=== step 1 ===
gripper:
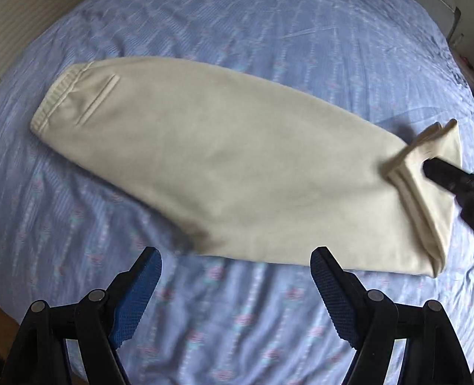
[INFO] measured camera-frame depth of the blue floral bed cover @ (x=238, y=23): 38.6 centimetres
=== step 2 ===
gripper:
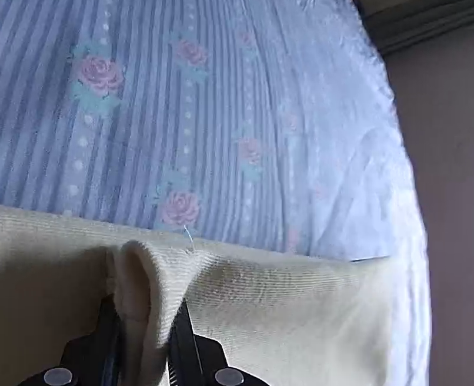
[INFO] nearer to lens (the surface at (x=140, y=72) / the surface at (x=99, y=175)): the surface at (x=99, y=175)
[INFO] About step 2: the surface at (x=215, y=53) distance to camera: 21.0 centimetres
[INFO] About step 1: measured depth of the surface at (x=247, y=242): 26.3 centimetres
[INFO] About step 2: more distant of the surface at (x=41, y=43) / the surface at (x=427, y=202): the surface at (x=427, y=202)
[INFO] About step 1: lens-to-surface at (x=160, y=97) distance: 30.3 centimetres
